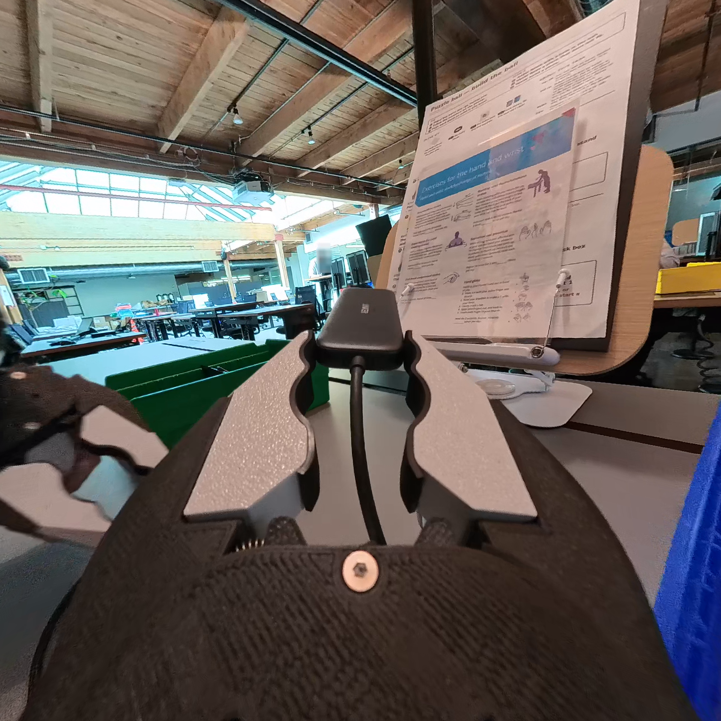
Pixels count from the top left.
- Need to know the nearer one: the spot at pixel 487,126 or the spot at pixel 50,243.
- the spot at pixel 487,126
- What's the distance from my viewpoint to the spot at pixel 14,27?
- 2631 mm
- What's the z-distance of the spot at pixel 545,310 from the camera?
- 314 mm
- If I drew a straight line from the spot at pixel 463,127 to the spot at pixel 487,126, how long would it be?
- 47 mm
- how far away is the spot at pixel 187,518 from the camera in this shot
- 61 mm
